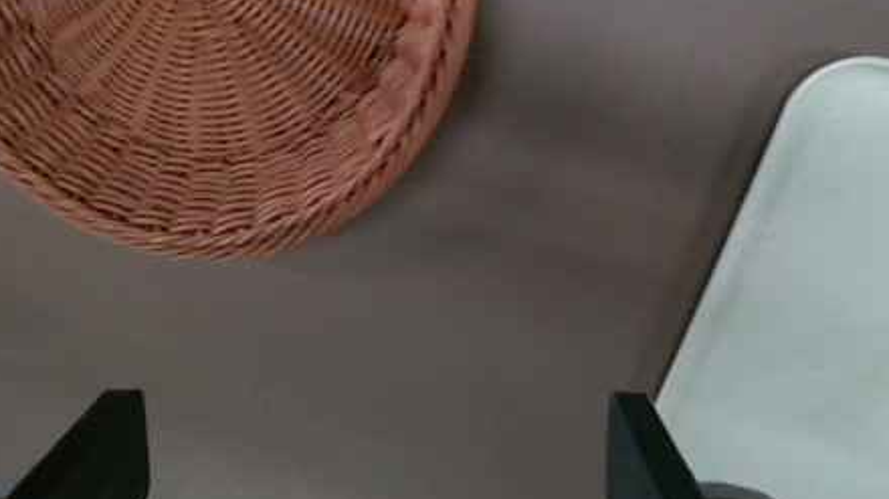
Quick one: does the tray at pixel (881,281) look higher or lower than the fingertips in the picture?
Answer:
higher
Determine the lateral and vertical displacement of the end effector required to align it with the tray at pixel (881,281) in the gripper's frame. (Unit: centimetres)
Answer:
23.2 right, then 5.0 down
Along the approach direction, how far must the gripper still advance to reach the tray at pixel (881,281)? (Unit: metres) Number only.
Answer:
0.217
